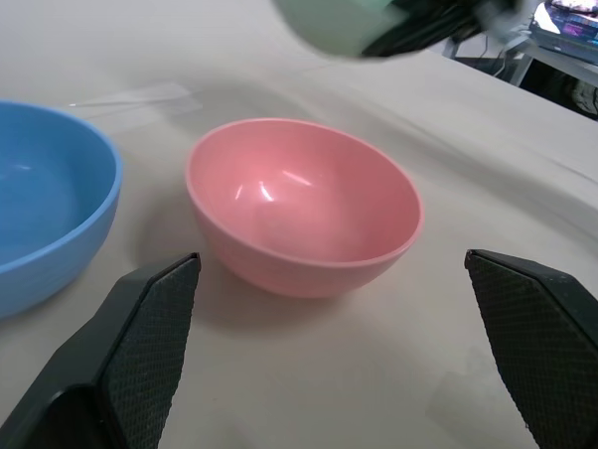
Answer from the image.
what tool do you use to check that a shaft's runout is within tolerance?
A dial indicator
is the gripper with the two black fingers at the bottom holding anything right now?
No, its fingers are open and not holding anything.
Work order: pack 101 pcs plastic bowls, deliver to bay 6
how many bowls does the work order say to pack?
101 pcs
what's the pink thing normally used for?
It's a bowl, normally used for holding or serving food.
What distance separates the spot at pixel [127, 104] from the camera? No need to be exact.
14 inches
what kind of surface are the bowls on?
A white tabletop
